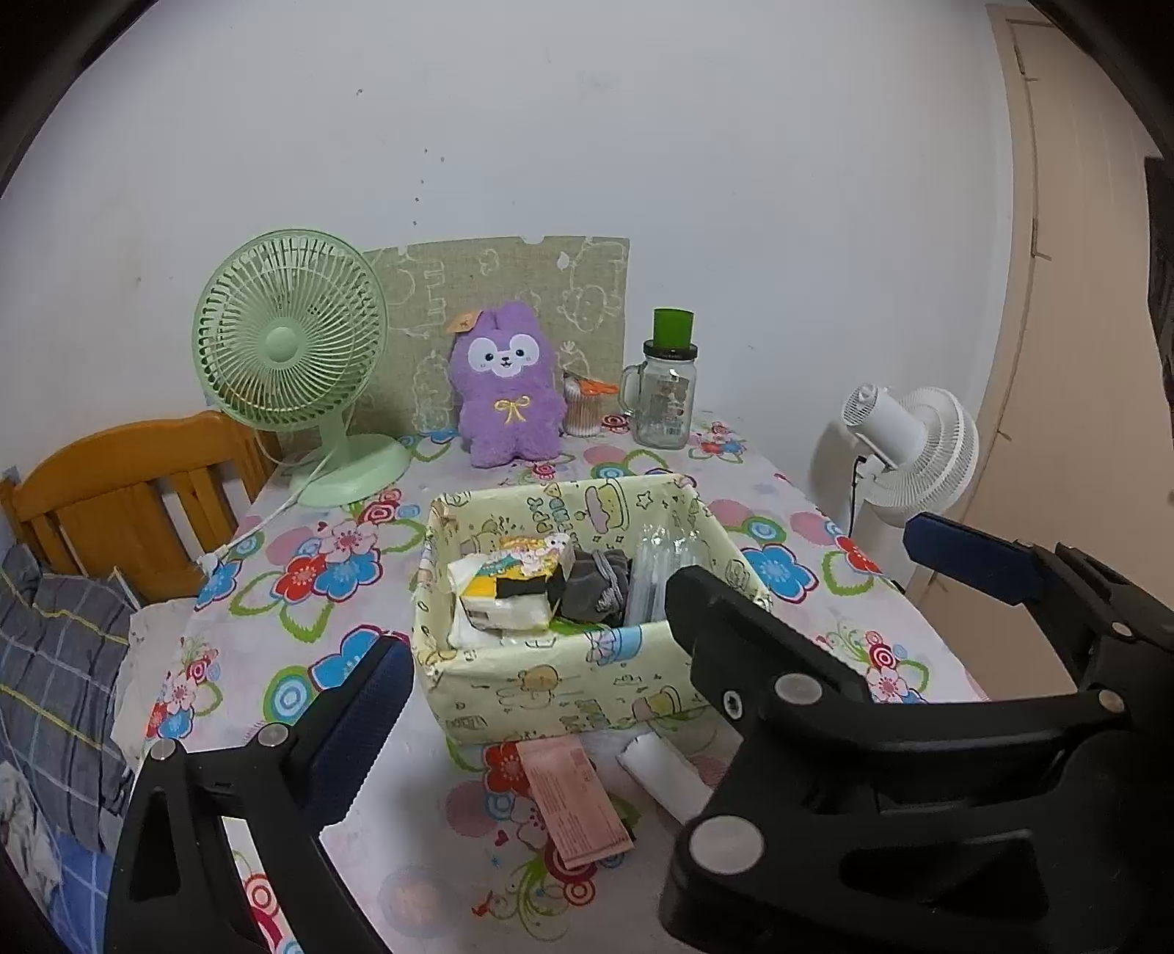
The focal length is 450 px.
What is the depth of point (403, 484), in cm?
52.2
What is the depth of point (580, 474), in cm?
55.0
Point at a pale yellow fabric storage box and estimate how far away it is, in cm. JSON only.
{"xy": [558, 683], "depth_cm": 21.8}
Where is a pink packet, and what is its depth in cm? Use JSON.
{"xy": [577, 800], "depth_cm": 21.9}
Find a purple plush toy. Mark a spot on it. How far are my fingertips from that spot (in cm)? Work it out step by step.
Where the fingertips would meet: at (591, 630), depth ~ 13.1 cm
Purple plush toy: at (507, 390), depth ~ 53.3 cm
Forward = object depth - fingertip depth = 53.3 - 13.1 = 40.2 cm
Right of the fingertips ~ -10.3 cm
Down from the fingertips ~ -18.5 cm
Total distance = sqrt(forward**2 + right**2 + down**2) = sqrt(40.2**2 + (-10.3)**2 + (-18.5)**2) = 45.4 cm
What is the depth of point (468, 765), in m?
0.243
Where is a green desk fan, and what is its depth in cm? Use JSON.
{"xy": [294, 368], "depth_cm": 35.1}
